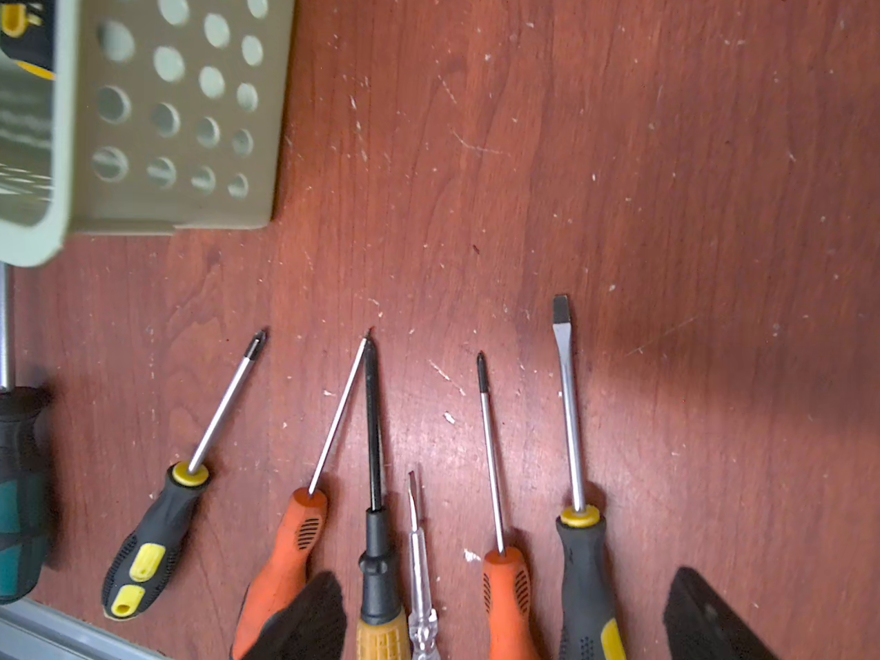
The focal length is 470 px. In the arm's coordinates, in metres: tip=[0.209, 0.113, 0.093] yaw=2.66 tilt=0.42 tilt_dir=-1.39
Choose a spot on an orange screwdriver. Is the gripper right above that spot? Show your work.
Orange screwdriver: pixel (279, 580)
Spot straight below the gripper: (561, 437)
Offset right in the picture: about -0.119 m
Offset up in the picture: about -0.066 m
Picture right, in the arm's axes = (cos(yaw), sin(yaw)) = (cos(2.66), sin(2.66)) = (-0.886, 0.463)
Picture up, in the arm's axes = (-sin(yaw), cos(yaw)) = (-0.463, -0.886)
Move = offset right * picture right + offset up * picture up = -0.119 * (-0.886, 0.463) + (-0.066) * (-0.463, -0.886) = (0.136, 0.003) m
New position = tip + move = (0.209, 0.113) + (0.136, 0.003) = (0.345, 0.116) m
Length of the move = sqrt(0.136^2 + 0.003^2) = 0.136 m
Lined up (within 0.02 m)? 0.136 >= 0.02, so no
